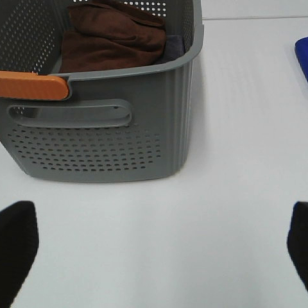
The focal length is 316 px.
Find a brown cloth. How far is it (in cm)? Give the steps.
Pixel: (115, 35)
Edges: (64, 36), (166, 36)
Size in the image = 166 - 64 = 102 px
Real size: about 18.0 cm
Depth = focal length * real size / size in the image = 316 * 18.0 / 102 = 55.8 cm
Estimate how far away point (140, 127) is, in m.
0.319
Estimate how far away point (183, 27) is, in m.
0.537
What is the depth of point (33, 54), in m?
0.485
